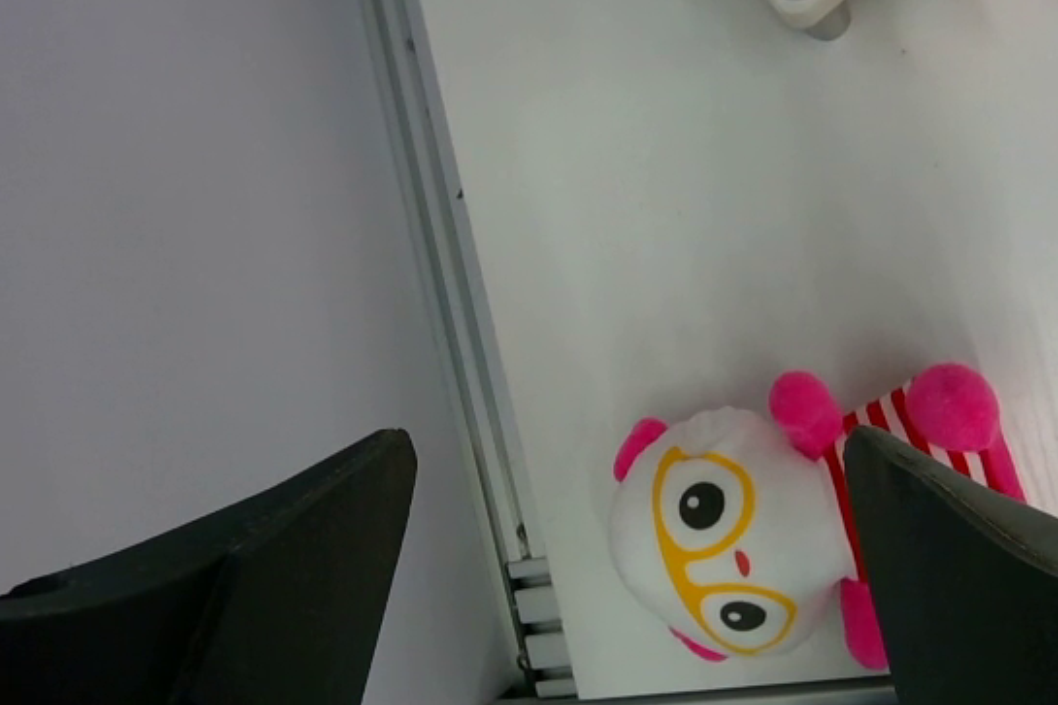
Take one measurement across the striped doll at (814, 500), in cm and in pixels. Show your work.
Actual span ≈ 11.2 cm
Endpoints: (808, 374), (820, 617)
Span in the image = √((820 − 808)² + (617 − 374)²) = 243 px
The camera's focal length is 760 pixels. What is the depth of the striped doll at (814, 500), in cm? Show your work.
Distance from the camera = focal length × actual span ÷ span in the image = 760 × 11.2 ÷ 243 = 35.0 cm
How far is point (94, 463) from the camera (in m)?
0.320
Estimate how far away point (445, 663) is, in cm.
47.4
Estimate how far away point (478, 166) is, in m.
0.477
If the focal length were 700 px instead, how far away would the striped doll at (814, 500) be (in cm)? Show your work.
Distance from the camera = focal length × actual span ÷ span in the image = 700 × 11.2 ÷ 243 = 32.3 cm
